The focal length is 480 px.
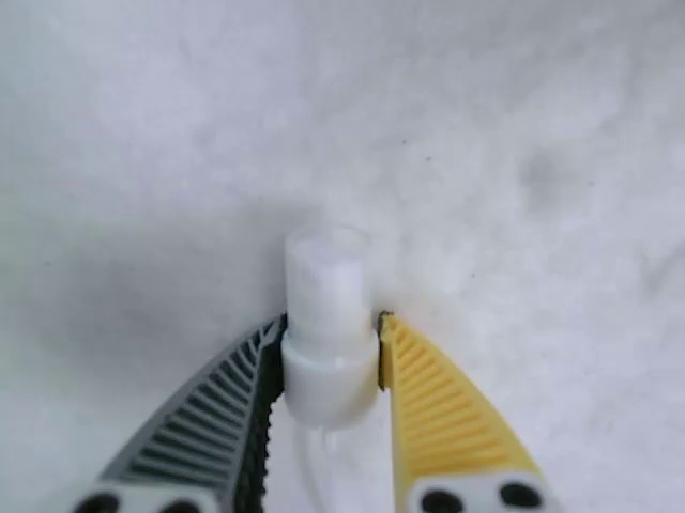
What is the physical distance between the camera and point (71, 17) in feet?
0.327

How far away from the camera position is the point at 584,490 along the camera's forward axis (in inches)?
5.84

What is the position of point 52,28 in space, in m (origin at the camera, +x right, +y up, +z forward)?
(-0.061, 0.048, 0.100)

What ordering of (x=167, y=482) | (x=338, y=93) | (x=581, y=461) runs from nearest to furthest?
(x=167, y=482)
(x=338, y=93)
(x=581, y=461)

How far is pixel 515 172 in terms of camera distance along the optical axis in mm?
111

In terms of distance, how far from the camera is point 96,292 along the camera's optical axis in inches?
4.88

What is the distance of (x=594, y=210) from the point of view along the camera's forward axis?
115mm

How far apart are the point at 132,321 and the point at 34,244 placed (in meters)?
0.030

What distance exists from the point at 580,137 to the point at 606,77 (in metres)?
0.013

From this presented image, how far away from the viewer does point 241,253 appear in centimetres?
11.9

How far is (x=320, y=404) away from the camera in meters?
0.112

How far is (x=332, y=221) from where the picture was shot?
0.380 ft

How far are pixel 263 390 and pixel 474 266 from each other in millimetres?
59

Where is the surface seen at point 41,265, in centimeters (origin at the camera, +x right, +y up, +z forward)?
(-7.6, -0.2, 12.1)

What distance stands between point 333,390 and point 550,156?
73 mm

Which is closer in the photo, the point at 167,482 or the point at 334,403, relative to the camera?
the point at 167,482

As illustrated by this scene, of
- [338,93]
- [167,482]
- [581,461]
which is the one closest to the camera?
[167,482]

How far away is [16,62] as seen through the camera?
0.338 ft

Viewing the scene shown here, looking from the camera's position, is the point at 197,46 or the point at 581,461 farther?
the point at 581,461

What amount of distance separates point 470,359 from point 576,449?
0.151 feet

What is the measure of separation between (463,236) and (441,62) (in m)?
0.040

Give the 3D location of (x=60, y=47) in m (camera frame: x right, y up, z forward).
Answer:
(-0.060, 0.045, 0.102)
